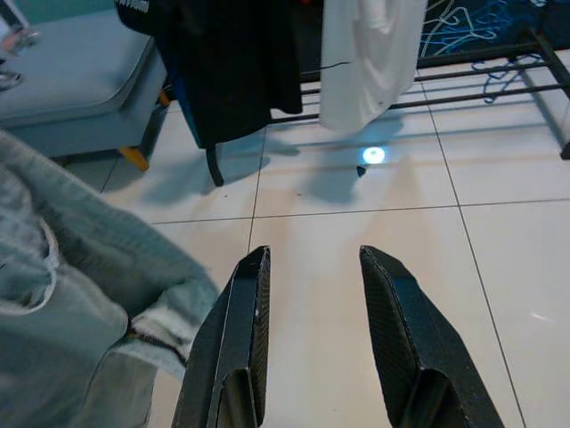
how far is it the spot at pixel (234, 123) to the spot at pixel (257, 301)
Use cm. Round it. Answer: 93 centimetres
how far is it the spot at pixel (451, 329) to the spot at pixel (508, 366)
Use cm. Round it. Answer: 81 centimetres
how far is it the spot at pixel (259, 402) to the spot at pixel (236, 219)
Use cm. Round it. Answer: 96 centimetres
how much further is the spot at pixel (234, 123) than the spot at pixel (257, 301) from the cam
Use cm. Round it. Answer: 89 centimetres
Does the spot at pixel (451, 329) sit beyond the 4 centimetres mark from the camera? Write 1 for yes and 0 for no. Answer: 1
